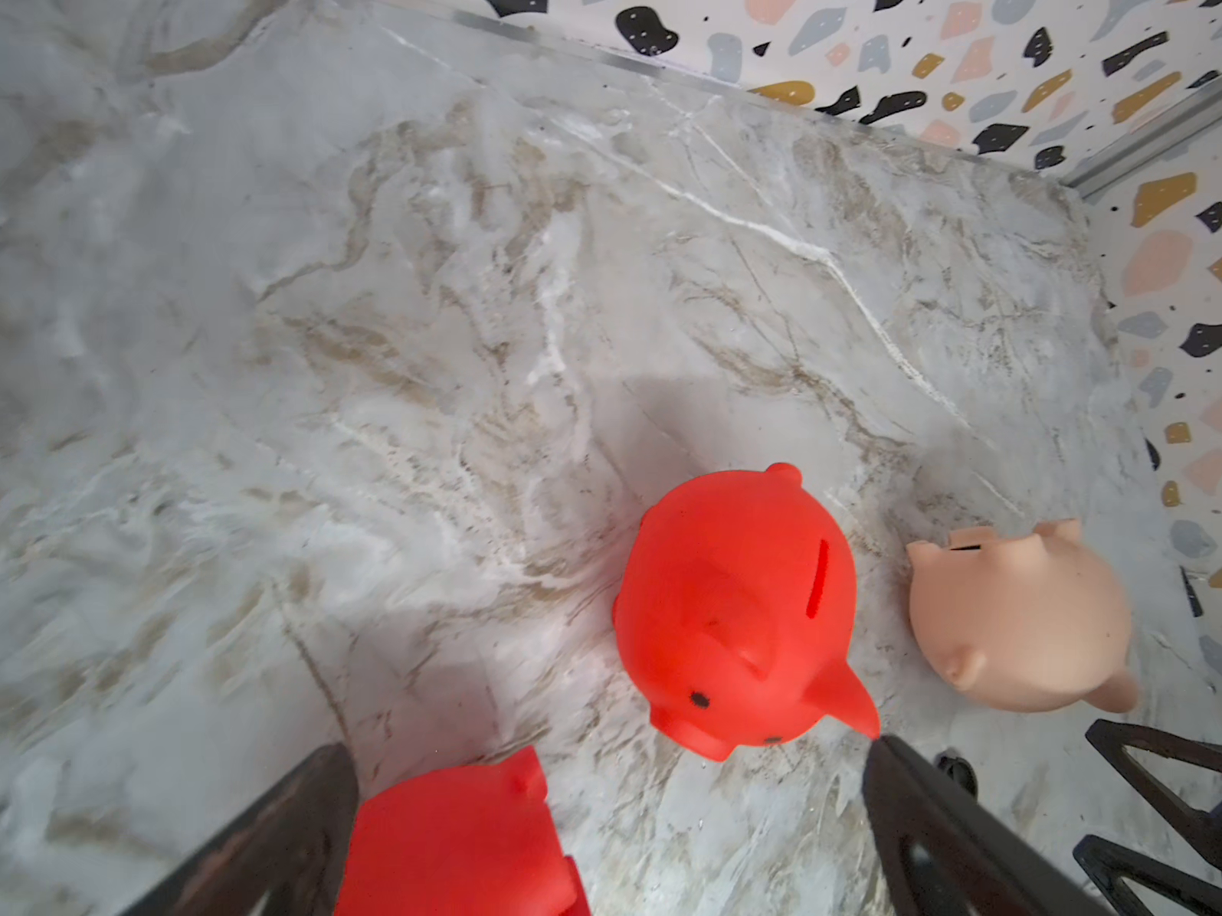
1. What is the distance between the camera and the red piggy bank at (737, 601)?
19.2 cm
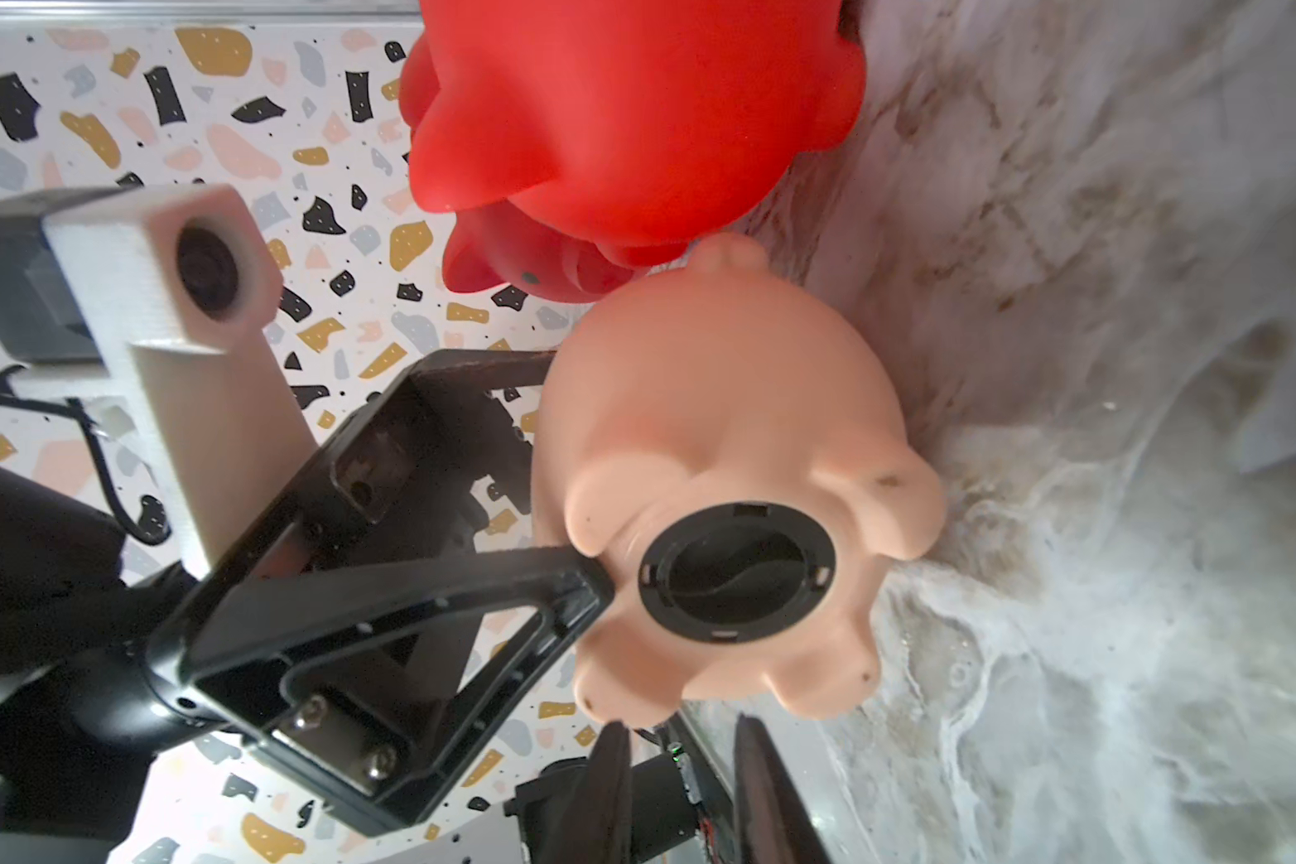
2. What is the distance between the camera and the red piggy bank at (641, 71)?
10.8 cm
